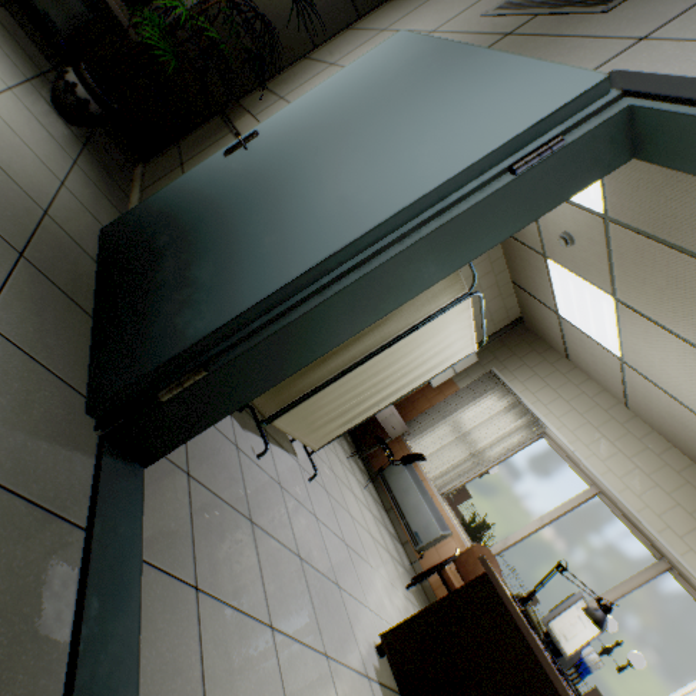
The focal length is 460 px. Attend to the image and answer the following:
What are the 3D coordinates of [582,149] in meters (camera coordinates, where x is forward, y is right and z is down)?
(1.51, 0.76, -0.65)

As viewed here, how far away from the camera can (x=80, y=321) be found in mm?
1844

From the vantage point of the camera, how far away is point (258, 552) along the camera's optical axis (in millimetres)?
2203

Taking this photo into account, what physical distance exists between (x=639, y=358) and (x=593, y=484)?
170 centimetres

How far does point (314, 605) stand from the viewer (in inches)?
97.1

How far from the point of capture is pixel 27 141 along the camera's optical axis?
2329 mm

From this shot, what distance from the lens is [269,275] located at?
1.54 m

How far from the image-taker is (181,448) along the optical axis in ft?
6.72

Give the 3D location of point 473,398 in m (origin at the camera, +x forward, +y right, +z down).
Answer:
(6.92, 1.82, 0.72)

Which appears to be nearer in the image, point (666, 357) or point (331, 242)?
point (331, 242)

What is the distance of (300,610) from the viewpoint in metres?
2.27

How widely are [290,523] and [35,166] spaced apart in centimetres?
243

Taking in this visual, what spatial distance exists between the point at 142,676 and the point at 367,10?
5.10 metres

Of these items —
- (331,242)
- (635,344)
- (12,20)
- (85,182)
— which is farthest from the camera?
(635,344)

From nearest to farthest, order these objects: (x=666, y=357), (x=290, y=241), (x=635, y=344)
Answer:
(x=290, y=241) < (x=666, y=357) < (x=635, y=344)

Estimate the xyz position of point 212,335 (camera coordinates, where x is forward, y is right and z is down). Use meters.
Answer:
(1.50, -0.45, -0.04)

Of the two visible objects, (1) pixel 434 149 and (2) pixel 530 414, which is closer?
(1) pixel 434 149

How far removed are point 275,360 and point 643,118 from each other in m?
1.41

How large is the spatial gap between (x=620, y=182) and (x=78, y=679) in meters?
4.23

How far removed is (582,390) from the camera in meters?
6.40

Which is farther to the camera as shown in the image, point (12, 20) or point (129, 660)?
point (12, 20)

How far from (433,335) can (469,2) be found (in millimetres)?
2265

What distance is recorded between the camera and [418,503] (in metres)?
6.20
